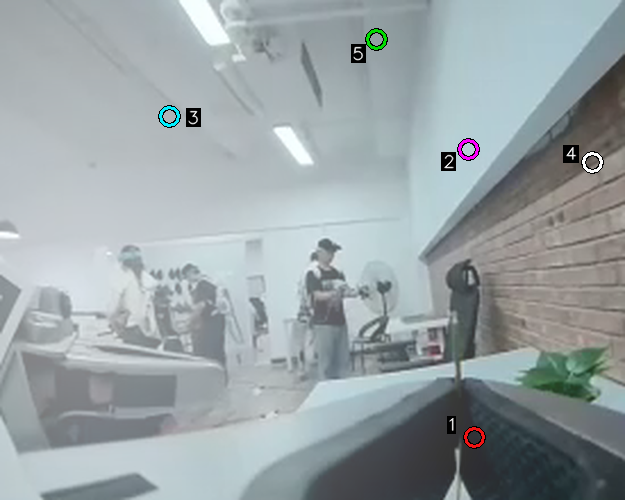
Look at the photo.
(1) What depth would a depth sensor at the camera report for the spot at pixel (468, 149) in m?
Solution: 1.24 m.
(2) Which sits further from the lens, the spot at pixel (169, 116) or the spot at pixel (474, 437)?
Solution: The spot at pixel (169, 116).
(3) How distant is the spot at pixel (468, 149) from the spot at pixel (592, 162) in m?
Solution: 0.70 m.
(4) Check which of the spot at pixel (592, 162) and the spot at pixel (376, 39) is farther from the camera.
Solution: The spot at pixel (376, 39).
